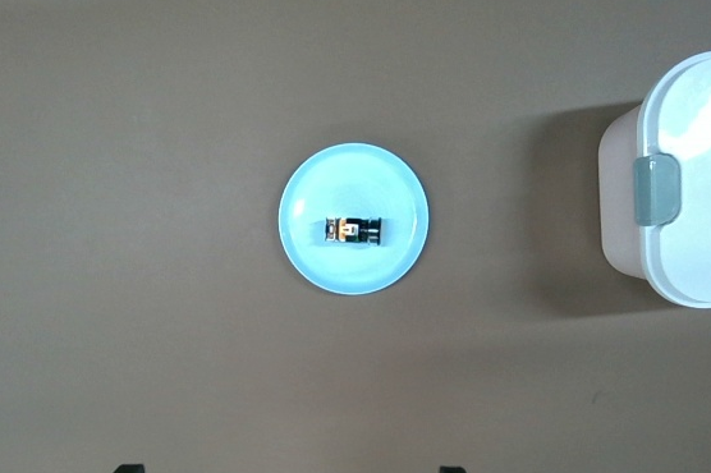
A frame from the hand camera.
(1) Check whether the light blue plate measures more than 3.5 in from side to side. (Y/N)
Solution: Y
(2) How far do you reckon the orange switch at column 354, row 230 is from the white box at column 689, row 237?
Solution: 13.4 in
